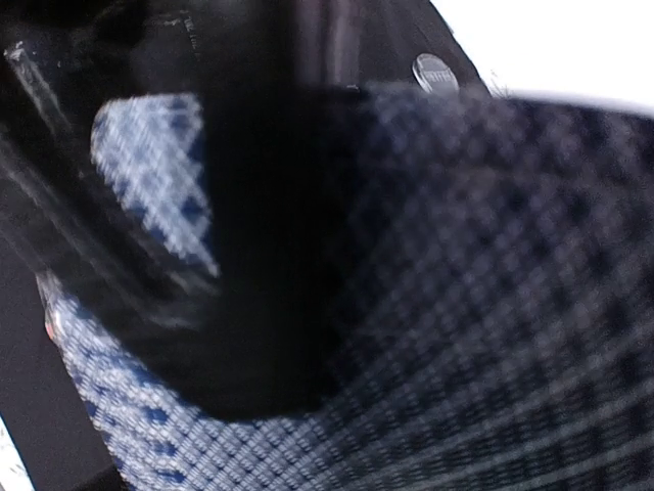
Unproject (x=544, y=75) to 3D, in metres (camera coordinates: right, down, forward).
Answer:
(0.312, -0.244, 0.398)

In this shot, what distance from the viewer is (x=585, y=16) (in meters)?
0.31

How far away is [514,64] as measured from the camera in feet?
1.41

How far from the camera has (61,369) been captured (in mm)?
165

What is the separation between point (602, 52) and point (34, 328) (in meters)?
0.65

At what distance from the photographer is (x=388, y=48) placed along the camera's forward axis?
34.4 cm

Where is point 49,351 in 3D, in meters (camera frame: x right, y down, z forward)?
(-0.177, 0.068, 0.164)

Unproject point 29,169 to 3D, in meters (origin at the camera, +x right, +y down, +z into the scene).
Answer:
(-0.034, -0.008, 0.029)

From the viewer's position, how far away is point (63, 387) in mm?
162

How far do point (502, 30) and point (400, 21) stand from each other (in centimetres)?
19.0

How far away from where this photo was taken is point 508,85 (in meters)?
0.45

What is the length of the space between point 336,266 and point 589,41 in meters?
0.52

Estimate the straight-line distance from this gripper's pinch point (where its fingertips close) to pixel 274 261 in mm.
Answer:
76

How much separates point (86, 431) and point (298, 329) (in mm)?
222

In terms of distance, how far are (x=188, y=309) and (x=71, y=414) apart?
214 mm

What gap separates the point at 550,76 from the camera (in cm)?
39.2

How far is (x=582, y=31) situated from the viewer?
31.9 cm

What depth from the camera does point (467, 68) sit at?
403 millimetres
